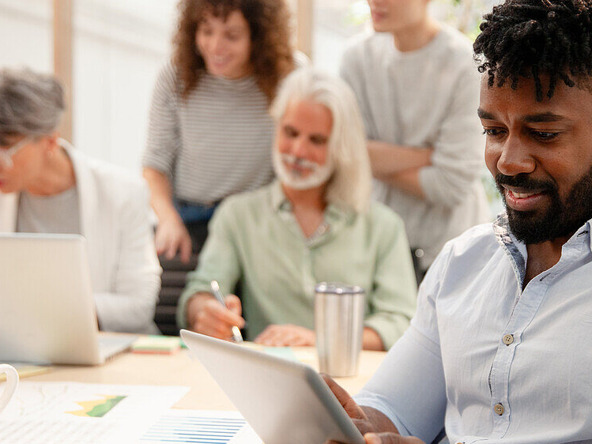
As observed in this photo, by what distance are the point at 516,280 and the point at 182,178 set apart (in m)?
1.86

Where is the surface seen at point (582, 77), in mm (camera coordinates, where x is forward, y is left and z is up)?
(1043, -386, 194)

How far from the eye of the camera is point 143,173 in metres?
2.91

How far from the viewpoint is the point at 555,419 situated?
104cm

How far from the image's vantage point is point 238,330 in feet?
5.75

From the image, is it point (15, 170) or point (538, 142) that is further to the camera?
point (15, 170)

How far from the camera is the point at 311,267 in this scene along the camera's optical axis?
2240 millimetres

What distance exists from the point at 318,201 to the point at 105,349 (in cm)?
90

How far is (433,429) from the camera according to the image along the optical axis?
4.32 feet

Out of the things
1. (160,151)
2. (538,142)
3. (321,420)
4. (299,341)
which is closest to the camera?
(321,420)

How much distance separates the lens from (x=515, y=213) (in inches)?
45.0

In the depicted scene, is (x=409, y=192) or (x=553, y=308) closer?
(x=553, y=308)

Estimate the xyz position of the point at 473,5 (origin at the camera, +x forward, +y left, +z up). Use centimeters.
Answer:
(359, -82, 100)

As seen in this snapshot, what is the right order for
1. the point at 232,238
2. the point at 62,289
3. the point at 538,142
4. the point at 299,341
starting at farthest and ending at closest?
the point at 232,238 > the point at 299,341 > the point at 62,289 > the point at 538,142

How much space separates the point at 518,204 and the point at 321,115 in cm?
123

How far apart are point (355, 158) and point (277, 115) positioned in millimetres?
289

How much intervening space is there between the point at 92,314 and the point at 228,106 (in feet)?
4.68

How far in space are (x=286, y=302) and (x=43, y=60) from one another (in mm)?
3249

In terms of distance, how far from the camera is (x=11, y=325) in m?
1.52

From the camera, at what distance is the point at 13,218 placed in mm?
2475

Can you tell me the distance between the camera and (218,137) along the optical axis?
110 inches

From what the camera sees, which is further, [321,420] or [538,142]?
[538,142]

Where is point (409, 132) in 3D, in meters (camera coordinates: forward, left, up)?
(2.70, -0.39, 0.31)
